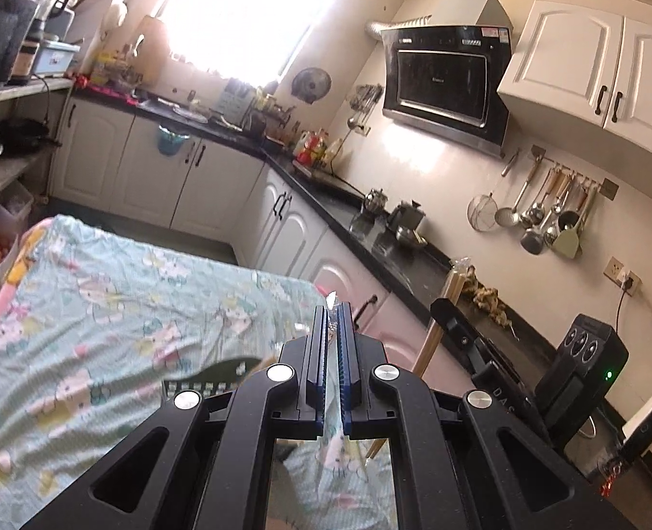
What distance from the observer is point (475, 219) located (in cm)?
115.2

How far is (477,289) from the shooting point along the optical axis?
0.980 meters

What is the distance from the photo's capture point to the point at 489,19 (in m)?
0.880

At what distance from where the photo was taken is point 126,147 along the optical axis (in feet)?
3.979

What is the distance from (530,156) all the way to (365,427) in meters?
1.343

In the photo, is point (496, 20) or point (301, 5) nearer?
point (496, 20)

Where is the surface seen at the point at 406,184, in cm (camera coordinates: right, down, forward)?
(43.5, -42.8, 152.0)

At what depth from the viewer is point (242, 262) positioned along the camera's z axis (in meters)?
1.657

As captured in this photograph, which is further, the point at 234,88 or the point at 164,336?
the point at 234,88

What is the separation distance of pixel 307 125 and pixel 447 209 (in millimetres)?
1354

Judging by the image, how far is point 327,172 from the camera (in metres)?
1.920

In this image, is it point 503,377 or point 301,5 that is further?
point 301,5

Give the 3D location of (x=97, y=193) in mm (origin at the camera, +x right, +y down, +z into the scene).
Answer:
(-1280, -373, 1264)

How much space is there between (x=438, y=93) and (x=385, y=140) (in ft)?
1.723

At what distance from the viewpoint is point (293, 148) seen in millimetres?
2068

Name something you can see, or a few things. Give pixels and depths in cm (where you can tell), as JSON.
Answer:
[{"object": "dark green mesh basket", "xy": [217, 373]}, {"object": "pale blue cartoon-print cloth", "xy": [102, 305], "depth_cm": 40.0}]

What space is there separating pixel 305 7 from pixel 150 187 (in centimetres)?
176.0

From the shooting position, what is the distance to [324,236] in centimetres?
107.7
